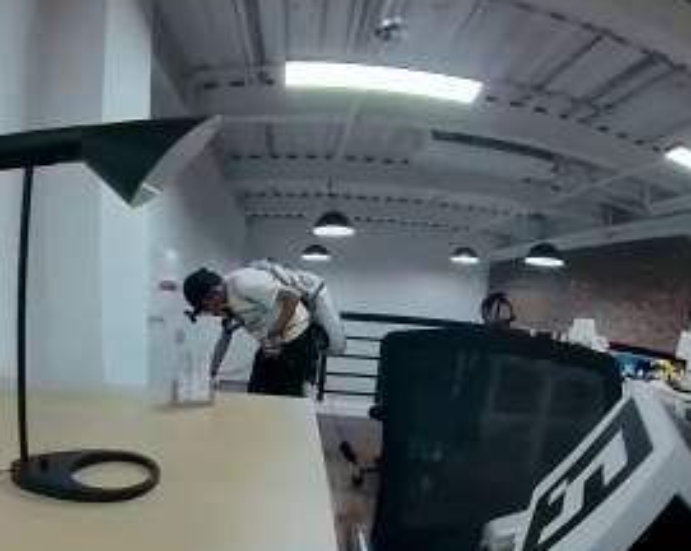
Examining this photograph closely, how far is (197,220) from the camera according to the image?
3647 mm

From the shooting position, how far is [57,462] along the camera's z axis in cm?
36.9

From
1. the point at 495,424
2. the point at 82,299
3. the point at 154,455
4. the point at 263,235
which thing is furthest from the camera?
the point at 263,235

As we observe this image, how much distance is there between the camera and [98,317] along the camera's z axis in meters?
1.218

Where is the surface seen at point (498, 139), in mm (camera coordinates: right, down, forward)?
(1462, -1302, 3957)

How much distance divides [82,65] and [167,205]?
157.3 cm

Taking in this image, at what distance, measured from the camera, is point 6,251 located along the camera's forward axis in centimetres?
99.5

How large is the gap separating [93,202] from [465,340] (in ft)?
4.220

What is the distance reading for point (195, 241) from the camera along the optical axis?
3.532 meters

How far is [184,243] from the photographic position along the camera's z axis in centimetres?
323.3

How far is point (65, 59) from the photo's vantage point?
127.7cm

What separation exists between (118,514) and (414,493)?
18.58 inches

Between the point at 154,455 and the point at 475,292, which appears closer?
the point at 154,455

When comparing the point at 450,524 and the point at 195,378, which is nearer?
the point at 450,524

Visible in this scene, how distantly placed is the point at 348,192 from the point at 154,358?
3901 millimetres

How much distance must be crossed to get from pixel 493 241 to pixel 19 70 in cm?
556.6

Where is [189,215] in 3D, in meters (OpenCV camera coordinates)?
(-1.335, -0.594, 3.395)

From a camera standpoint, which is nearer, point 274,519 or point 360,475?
point 274,519

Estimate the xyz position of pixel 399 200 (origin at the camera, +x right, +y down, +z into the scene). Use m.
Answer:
(0.700, -0.971, 5.489)

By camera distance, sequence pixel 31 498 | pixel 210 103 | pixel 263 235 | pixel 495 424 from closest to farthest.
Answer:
pixel 31 498
pixel 495 424
pixel 210 103
pixel 263 235

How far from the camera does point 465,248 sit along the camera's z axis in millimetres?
5556

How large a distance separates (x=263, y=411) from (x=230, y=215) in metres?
4.619

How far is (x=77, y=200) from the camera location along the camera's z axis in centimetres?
124.2
